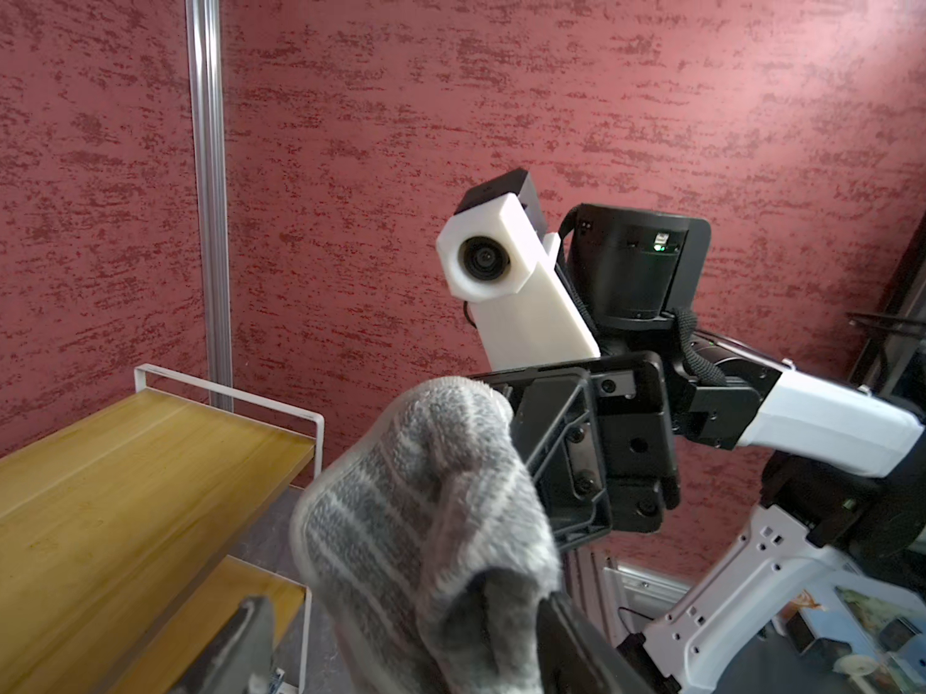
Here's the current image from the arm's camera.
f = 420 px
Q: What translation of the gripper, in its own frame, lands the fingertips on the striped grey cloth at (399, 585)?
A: left 2 mm, down 26 mm and forward 28 mm
